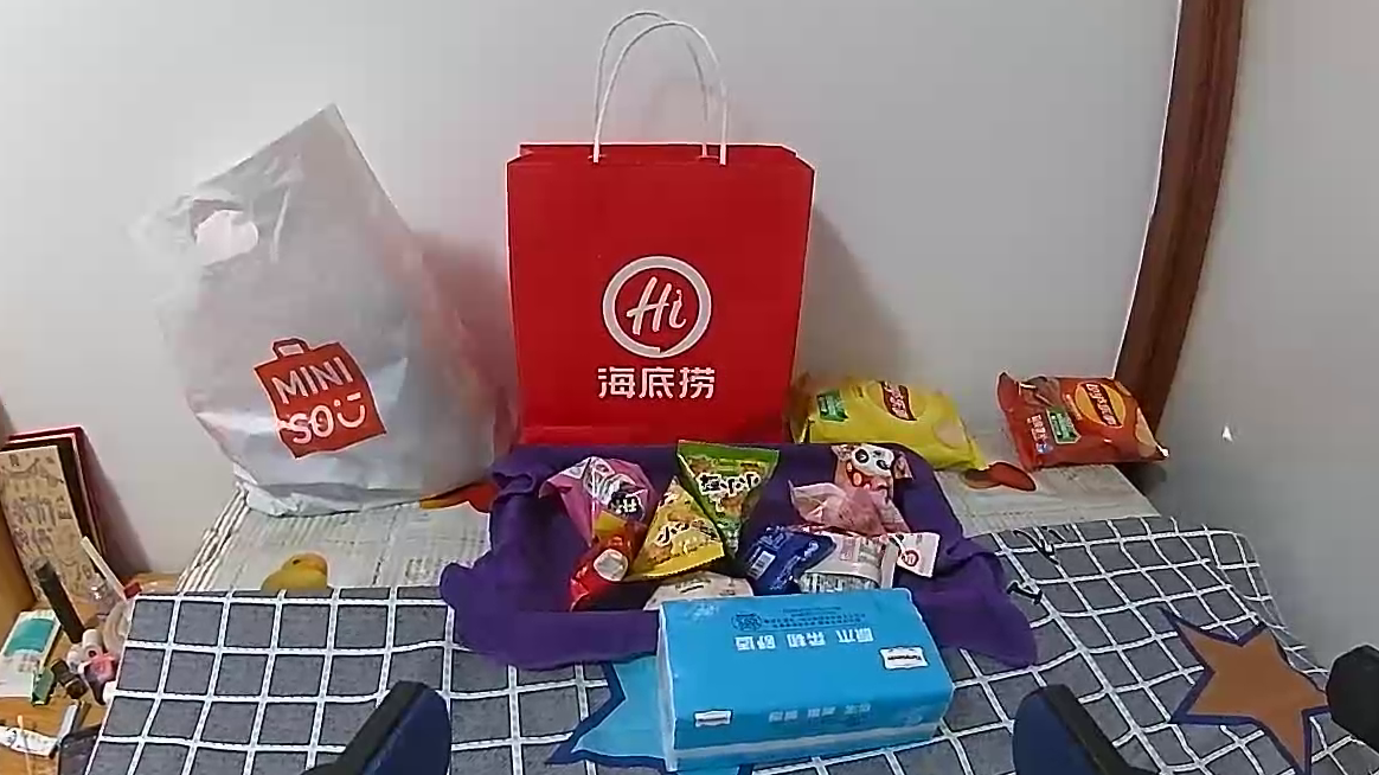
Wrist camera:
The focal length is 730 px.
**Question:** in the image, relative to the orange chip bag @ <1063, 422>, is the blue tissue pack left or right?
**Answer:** Left

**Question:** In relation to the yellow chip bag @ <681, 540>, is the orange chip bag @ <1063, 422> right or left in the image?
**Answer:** Right

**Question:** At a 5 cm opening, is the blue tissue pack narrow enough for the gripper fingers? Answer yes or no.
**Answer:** No

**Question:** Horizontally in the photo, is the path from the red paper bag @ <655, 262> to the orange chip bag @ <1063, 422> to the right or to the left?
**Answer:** Right

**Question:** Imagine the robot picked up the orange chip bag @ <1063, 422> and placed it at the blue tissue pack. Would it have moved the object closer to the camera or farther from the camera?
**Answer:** Closer

